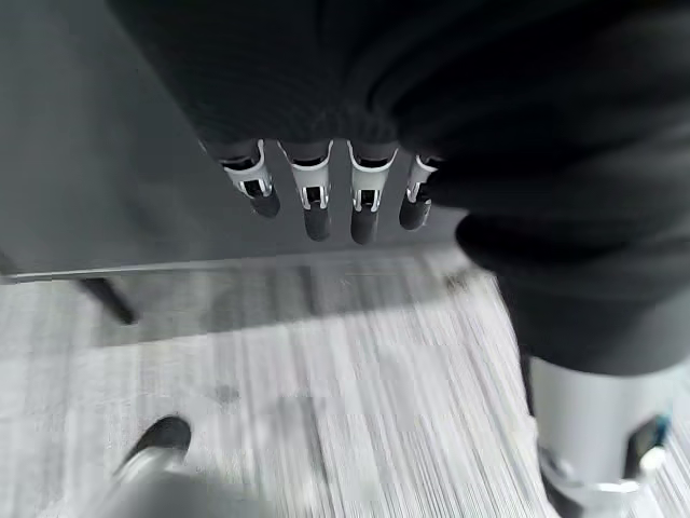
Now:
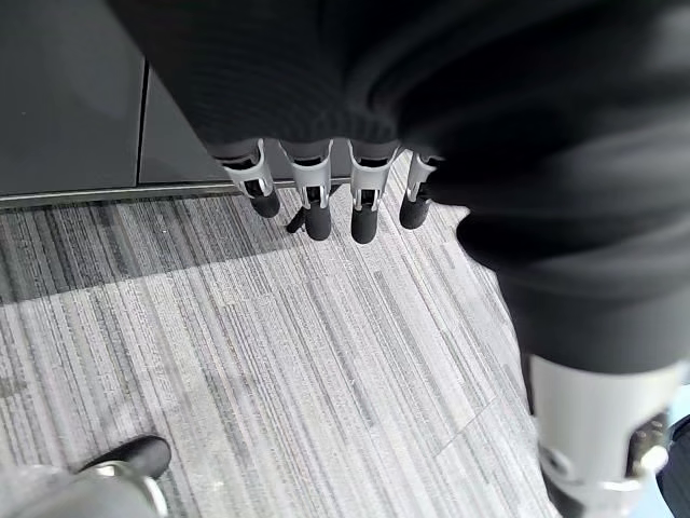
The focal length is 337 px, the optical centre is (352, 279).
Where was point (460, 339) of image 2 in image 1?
hidden
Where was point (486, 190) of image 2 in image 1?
on the gripper
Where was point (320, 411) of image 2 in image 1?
[464, 480]
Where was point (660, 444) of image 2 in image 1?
on the gripper
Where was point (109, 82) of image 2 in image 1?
hidden
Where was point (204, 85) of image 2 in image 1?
on the gripper
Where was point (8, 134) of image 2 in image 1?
[299, 209]
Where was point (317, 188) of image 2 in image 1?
on the gripper
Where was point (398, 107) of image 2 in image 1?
on the gripper
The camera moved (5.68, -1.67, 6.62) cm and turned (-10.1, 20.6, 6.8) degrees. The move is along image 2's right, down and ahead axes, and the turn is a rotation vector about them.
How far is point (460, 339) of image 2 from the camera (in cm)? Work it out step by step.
Match in image 1: hidden, so can't triangulate
Depth by eye ≈ 91.9 cm
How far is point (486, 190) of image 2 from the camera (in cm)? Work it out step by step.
Match in image 1: it moves with the camera, so can't triangulate
Depth by eye ≈ 6.0 cm
